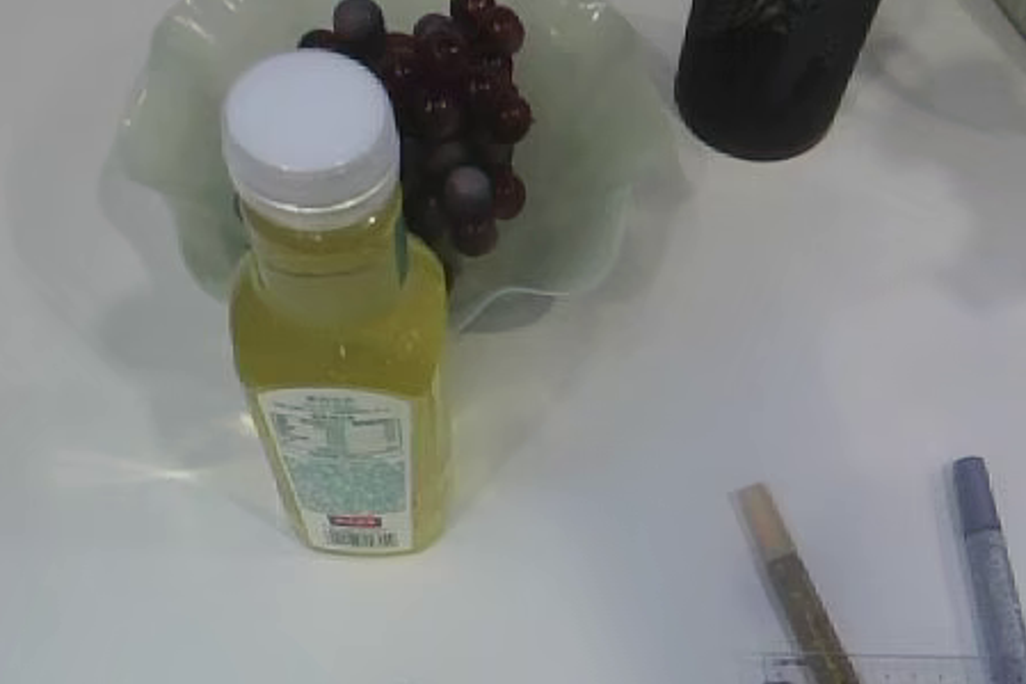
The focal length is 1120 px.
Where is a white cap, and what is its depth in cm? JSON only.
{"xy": [311, 154], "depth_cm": 25.7}
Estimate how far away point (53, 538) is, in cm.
42.2
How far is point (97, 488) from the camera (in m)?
0.43
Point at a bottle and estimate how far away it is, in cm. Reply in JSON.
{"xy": [337, 309], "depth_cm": 29.9}
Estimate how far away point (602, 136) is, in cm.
48.9
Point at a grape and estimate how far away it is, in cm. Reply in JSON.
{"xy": [469, 200], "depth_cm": 43.2}
